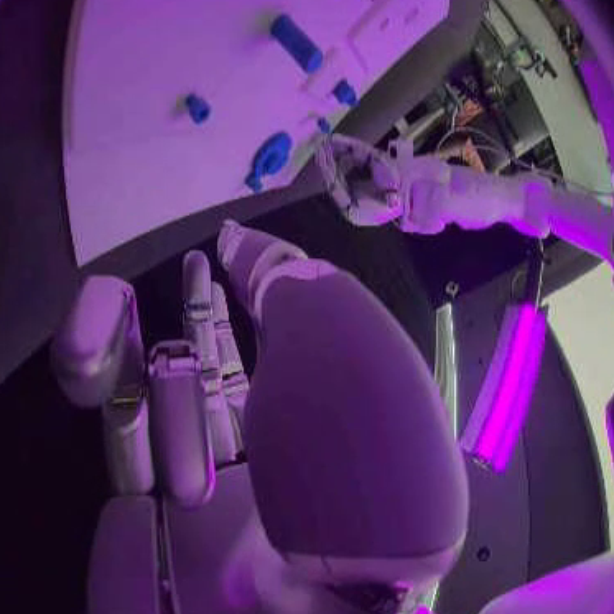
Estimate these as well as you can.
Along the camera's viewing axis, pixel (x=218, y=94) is 14cm out.
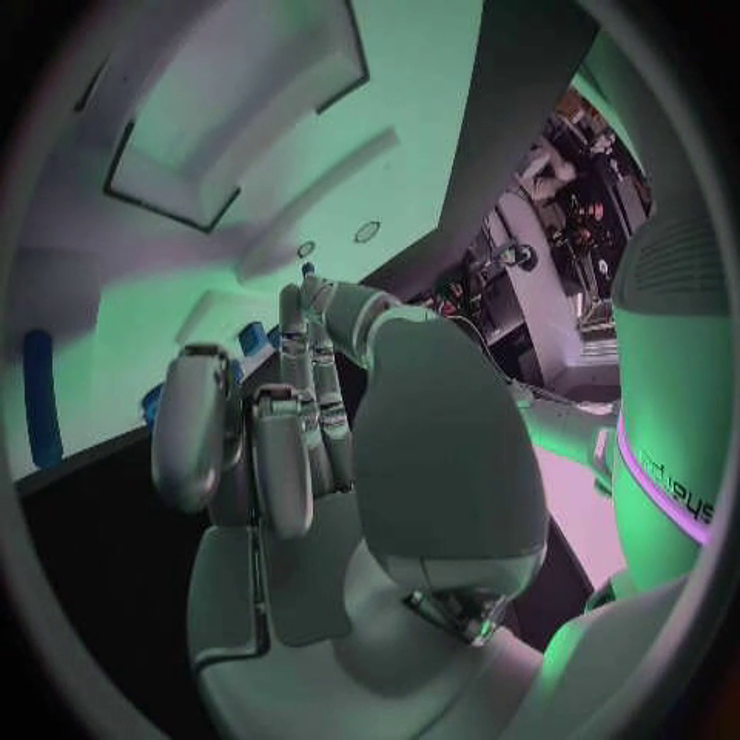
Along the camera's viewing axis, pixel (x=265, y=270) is 12cm out.
